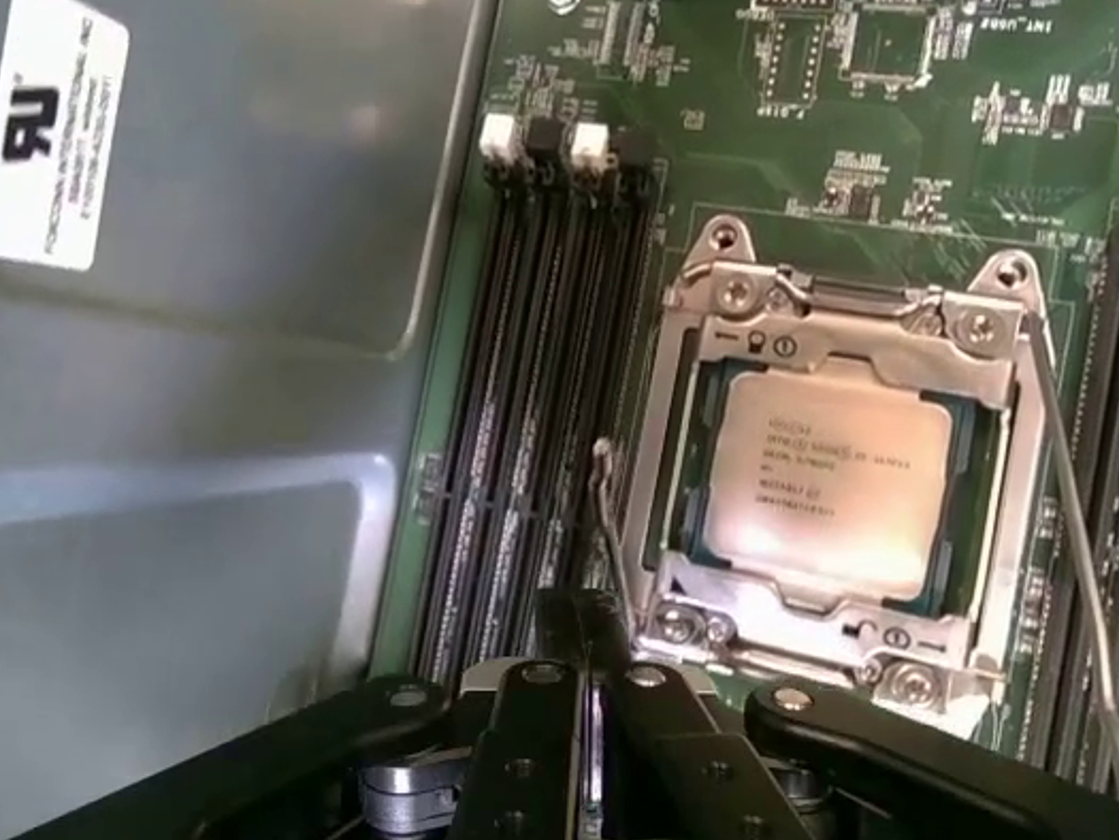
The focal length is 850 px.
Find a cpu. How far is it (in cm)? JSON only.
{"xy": [834, 470], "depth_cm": 16.4}
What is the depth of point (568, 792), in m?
0.083
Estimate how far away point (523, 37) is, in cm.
19.7
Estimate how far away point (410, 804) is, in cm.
10.1
